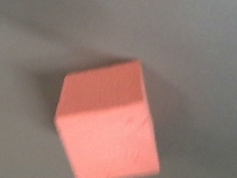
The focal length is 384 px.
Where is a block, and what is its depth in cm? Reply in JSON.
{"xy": [108, 124], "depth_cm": 25.0}
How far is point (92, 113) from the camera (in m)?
0.25
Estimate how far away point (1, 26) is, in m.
0.28
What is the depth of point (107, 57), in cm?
28.9
